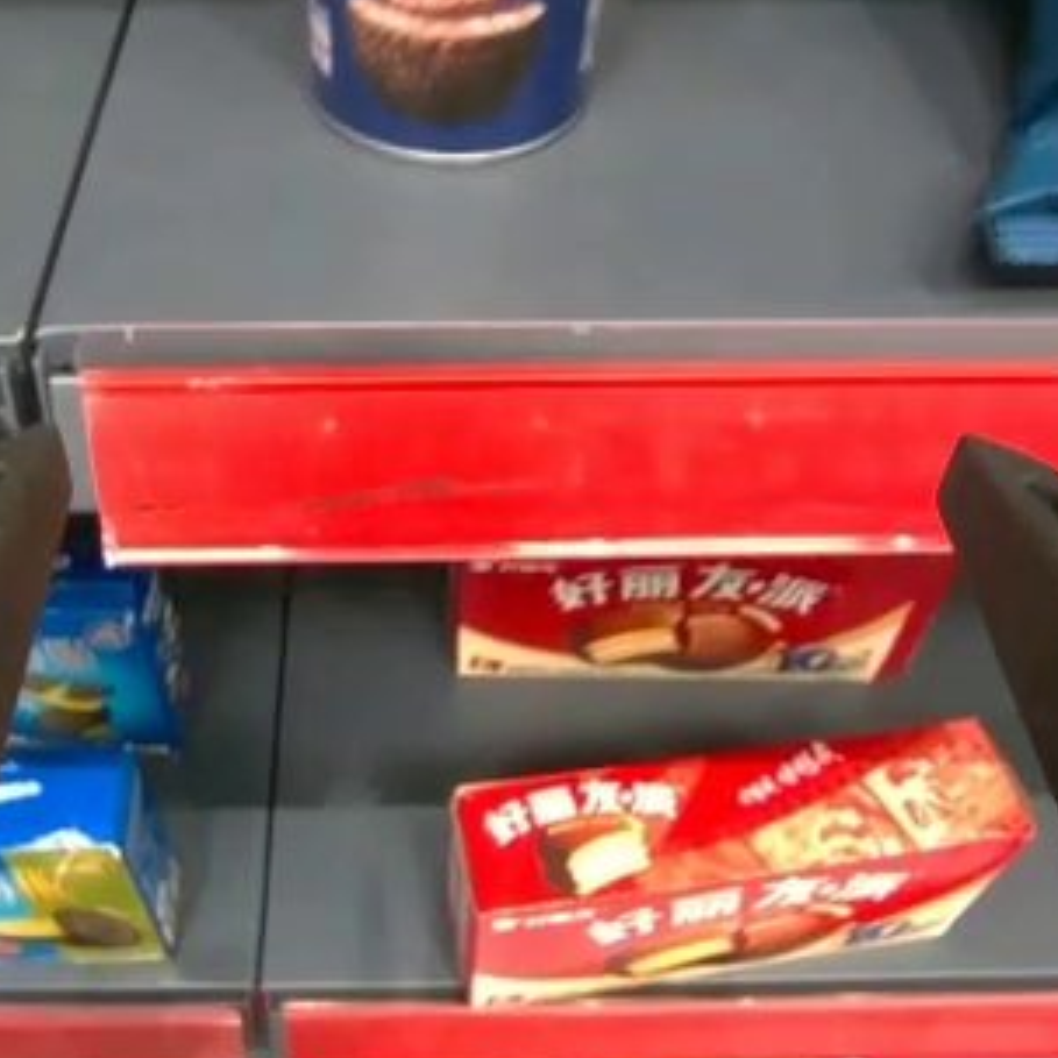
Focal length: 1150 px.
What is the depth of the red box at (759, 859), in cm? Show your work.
Physical span: about 24.5 cm
Edge pixels: (457, 899), (1032, 824)
Apparent span = sqrt((1032 - 457)^2 + (899 - 824)^2) = 580 px
Depth = focal length * physical span / apparent span = 1150 * 24.5 / 580 = 48.6 cm
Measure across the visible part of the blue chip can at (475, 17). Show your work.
Physical span: about 6.3 cm
Edge pixels: (309, 17), (598, 17)
Apparent span = 598 - 309 = 289 px
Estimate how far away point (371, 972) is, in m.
0.55
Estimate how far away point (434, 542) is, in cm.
23.6
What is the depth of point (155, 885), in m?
0.53
